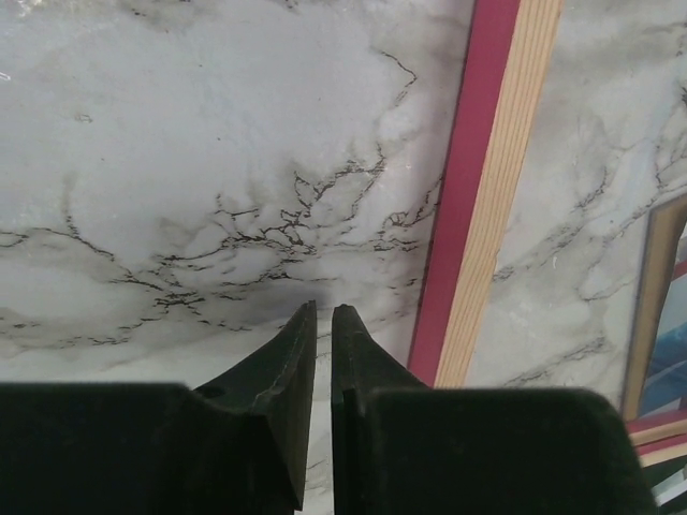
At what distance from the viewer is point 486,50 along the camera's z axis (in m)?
0.12

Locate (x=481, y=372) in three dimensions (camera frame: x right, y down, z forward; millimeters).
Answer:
(68, 55, 209)

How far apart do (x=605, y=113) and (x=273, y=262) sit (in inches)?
5.39

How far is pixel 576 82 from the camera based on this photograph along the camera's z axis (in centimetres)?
14.8

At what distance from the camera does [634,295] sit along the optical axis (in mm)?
219

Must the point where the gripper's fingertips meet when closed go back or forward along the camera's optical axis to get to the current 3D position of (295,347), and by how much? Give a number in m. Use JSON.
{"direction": "back", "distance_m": 0.048}

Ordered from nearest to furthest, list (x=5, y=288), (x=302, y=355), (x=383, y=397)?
(x=383, y=397)
(x=302, y=355)
(x=5, y=288)

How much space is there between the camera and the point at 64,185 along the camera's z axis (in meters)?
0.11

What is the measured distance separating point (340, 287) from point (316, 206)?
0.112 ft

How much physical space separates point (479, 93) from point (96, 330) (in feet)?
0.47

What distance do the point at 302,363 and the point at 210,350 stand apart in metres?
0.07

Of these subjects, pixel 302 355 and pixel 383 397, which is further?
pixel 302 355

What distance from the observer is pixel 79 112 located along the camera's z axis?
0.349 ft

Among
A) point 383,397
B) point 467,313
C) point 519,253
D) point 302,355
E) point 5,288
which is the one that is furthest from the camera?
point 519,253

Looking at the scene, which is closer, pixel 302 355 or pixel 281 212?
pixel 302 355

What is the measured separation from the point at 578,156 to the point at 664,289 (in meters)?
0.10

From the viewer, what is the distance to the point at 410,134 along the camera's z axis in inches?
5.42

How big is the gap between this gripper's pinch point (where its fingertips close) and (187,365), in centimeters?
5.5

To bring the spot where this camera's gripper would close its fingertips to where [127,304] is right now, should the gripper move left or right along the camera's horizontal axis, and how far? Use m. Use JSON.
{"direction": "left", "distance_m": 0.064}

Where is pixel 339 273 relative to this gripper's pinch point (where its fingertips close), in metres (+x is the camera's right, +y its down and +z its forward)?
(0.004, -0.015, 0.005)

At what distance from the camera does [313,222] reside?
14.2cm

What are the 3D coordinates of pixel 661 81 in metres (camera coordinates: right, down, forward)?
(0.121, -0.070, 0.159)

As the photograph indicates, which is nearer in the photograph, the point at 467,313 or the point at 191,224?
the point at 191,224

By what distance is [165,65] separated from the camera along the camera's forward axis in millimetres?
108

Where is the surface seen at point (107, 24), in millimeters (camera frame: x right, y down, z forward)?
(-57, -57, 100)

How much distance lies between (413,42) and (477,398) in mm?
119

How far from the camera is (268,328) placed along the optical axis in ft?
0.51
